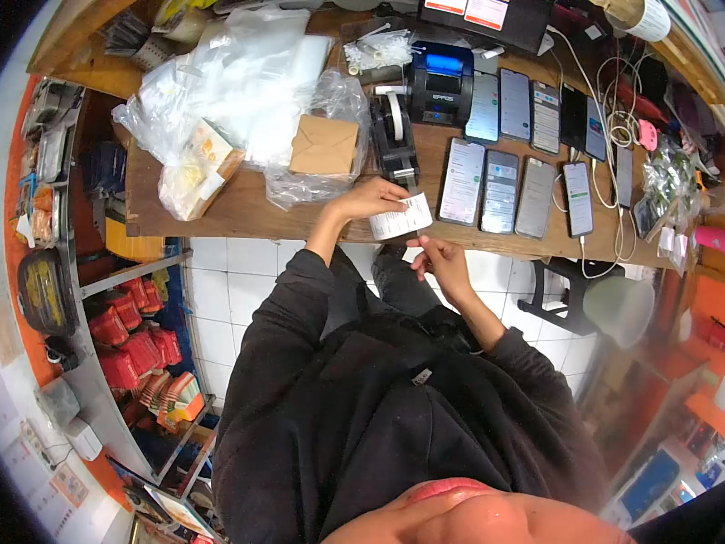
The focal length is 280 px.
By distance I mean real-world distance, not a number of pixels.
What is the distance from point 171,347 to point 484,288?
1810mm

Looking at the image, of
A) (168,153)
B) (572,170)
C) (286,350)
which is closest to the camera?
(286,350)

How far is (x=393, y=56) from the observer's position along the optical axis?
0.360 meters

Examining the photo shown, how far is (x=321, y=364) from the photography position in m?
0.292

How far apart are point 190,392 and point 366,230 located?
156.6cm

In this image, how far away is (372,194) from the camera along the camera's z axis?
0.407 meters

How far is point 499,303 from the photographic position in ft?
4.555

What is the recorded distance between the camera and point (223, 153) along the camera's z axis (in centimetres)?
42.6

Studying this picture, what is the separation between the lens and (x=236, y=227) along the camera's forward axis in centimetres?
52.6

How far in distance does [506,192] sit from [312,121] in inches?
15.22

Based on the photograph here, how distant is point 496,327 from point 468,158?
0.315 metres

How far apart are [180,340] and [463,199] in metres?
1.660

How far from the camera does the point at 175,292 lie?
1.317 m

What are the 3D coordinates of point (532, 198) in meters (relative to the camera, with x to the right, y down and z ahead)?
(0.347, -0.150, 0.484)

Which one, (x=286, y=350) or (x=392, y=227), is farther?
(x=392, y=227)

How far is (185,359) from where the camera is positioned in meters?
1.401

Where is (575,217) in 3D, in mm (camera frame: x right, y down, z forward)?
(469, -120, 480)

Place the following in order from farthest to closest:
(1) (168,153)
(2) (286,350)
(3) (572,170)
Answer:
(3) (572,170), (1) (168,153), (2) (286,350)

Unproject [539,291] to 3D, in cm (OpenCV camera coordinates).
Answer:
(85.3, 10.2, 116.1)

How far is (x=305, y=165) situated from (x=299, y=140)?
0.045 metres

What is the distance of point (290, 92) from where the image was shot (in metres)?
0.424

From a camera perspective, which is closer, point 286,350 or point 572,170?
point 286,350

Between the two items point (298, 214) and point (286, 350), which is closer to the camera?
point (286, 350)
